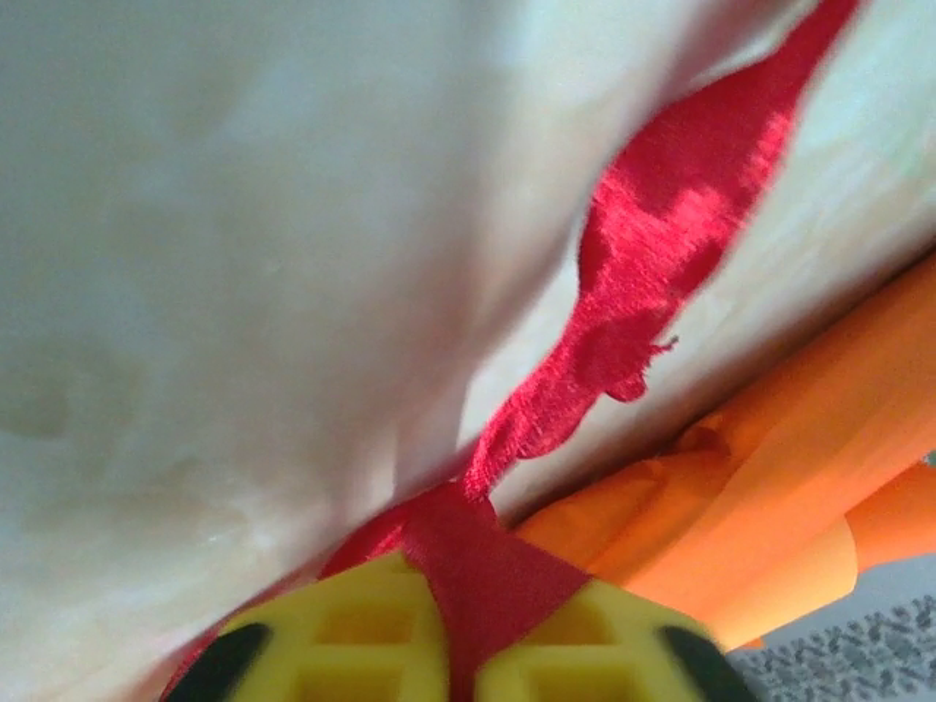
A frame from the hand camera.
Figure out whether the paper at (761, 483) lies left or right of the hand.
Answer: right
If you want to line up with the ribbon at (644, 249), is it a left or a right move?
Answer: right
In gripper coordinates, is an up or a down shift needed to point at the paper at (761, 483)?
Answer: down
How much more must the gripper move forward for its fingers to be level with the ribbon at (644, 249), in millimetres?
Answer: 16
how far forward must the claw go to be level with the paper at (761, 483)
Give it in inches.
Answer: 3
